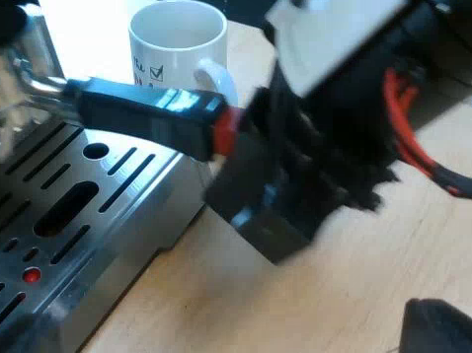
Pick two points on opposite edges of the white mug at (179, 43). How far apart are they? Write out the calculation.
Actual size ≈ 7.6 cm
Edge pixels: (130, 42), (226, 45)
Size in the image = sqrt((226 - 130)^2 + (45 - 42)^2) = 96 px
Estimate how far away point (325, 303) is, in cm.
41.4
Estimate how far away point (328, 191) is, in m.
0.222
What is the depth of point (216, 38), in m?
0.472
